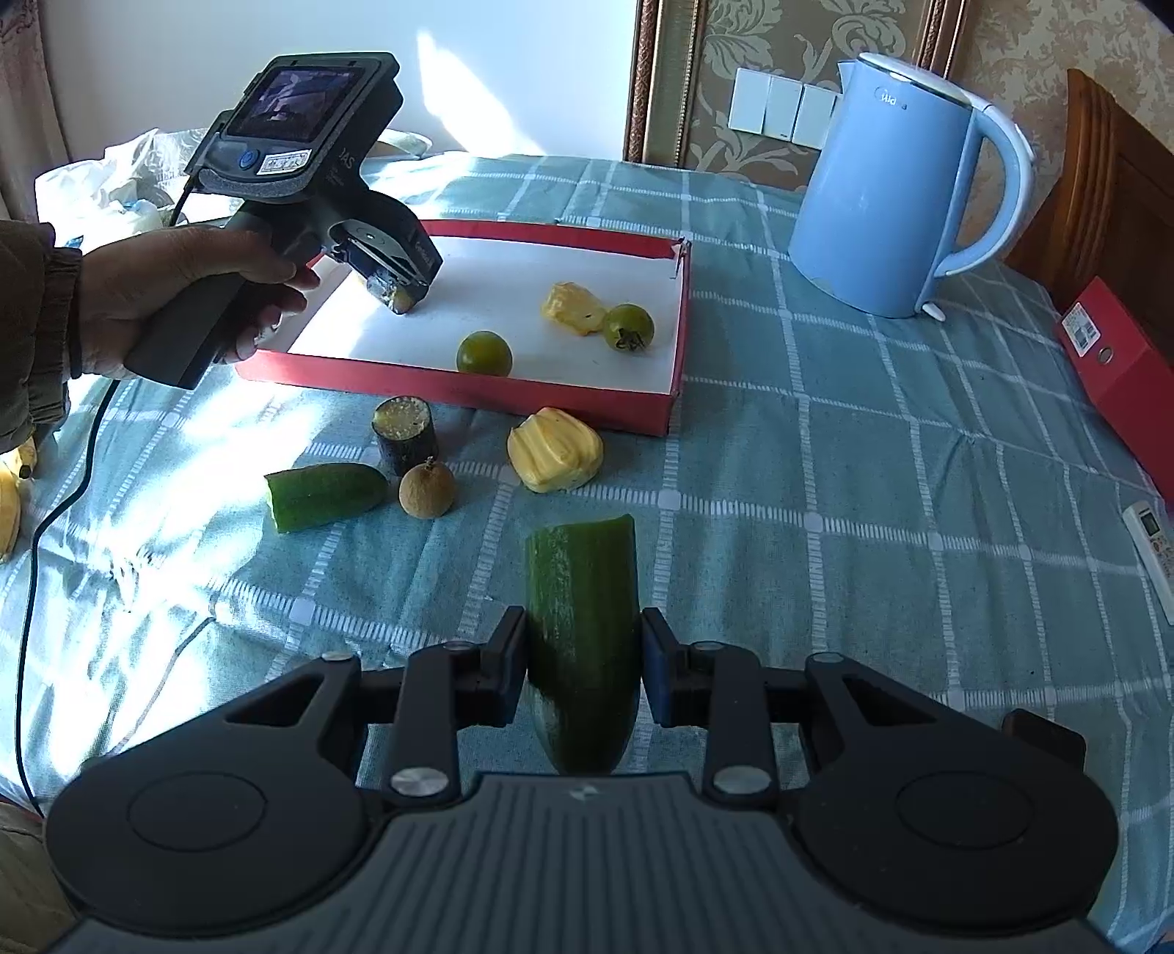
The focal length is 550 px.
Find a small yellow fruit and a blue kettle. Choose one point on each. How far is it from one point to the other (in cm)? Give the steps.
Small yellow fruit: pixel (430, 485), depth ~ 27.7 cm
Blue kettle: pixel (874, 236), depth ~ 39.1 cm
Offset in the image plane ~ 39.6 cm
Depth offset = 39.1 - 27.7 = 11.4 cm
Total distance = sqrt(offset in the image plane**2 + depth offset**2) = sqrt(39.6**2 + 11.4**2) = 41.2 cm
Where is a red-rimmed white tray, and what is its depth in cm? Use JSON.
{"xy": [495, 279], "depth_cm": 41.7}
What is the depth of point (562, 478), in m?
0.296
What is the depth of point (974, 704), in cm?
23.5
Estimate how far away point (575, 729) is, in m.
0.118
